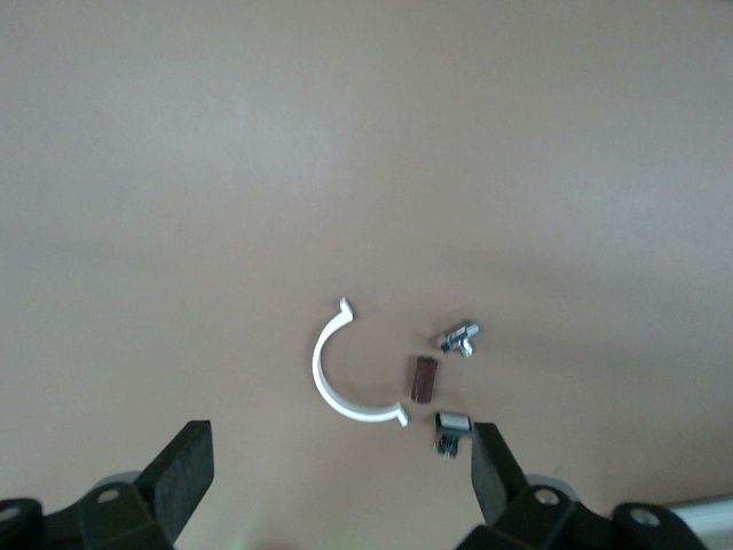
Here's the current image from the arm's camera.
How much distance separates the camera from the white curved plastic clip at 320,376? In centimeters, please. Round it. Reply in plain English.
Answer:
Around 62 centimetres.
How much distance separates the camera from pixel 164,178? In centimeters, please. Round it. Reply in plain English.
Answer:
Around 60 centimetres.
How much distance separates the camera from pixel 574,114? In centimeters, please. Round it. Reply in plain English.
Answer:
Around 56 centimetres.
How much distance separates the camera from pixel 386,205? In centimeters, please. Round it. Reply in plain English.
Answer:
Around 59 centimetres.
